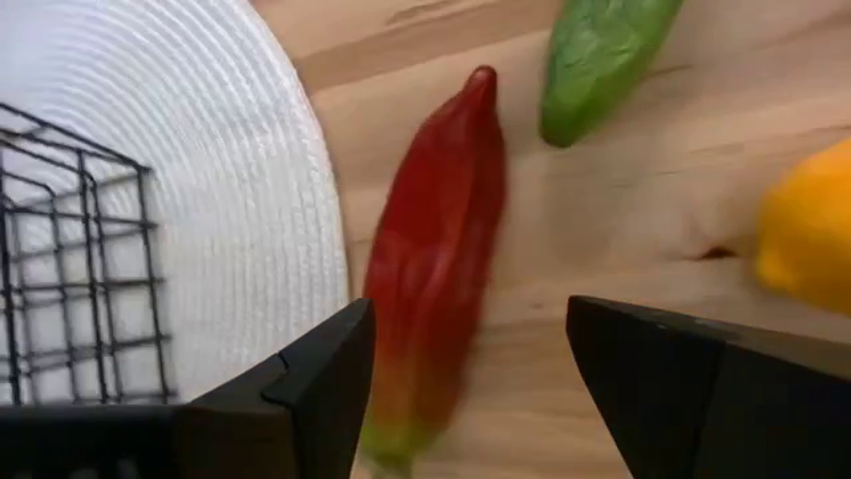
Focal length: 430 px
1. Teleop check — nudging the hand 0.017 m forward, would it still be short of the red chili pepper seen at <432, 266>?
yes
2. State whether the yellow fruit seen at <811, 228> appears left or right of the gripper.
Confirmed: right.
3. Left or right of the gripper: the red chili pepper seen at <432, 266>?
Left!
